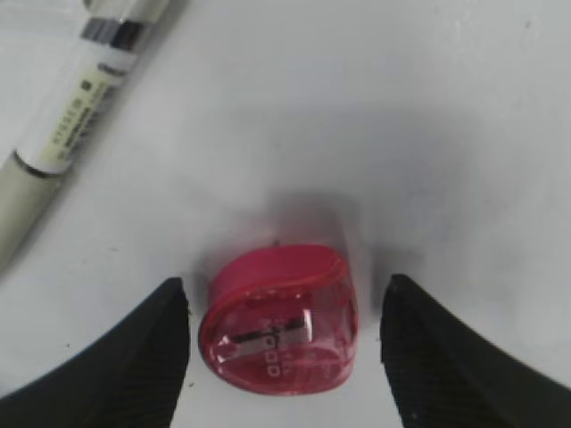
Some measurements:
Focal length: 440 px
Point (65,183) closer than 0.05 m to the lens?
Answer:
No.
Measure the straight-line distance from point (227,181) to point (19,254).
Answer:
approx 0.061 m
Find the depth of point (410,182).
Answer:
Point (410,182) sits about 0.112 m away.
Next, the distance between point (531,211) and point (65,183).
Answer:
I get 0.120 m.
